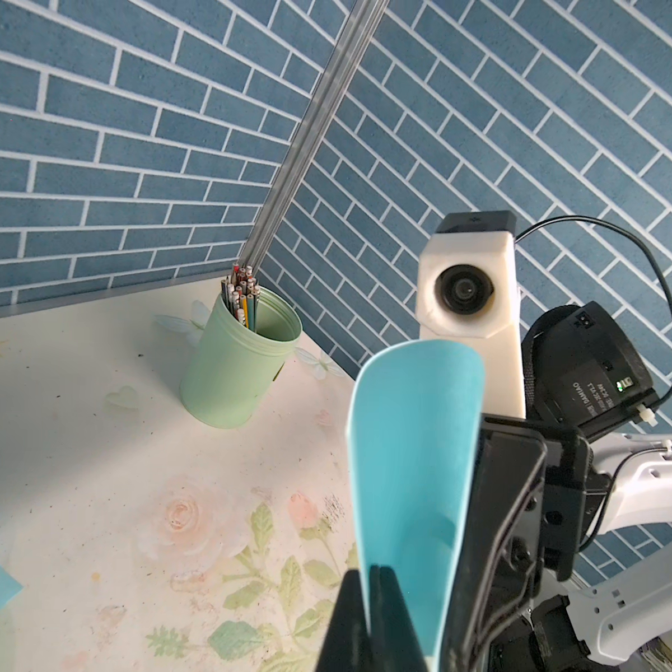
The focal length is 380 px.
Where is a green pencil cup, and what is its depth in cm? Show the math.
Pixel: (238, 358)
Edges: (200, 341), (277, 374)
Size in pixels = sqrt((277 - 200)^2 + (374 - 341)^2) = 84 px
Real size ≈ 9.8 cm
Distance from the camera = focal length * real size / size in pixels = 380 * 9.8 / 84 = 44.3 cm
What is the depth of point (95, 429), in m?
0.410
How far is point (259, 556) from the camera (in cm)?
42.6
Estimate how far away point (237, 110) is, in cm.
54.0
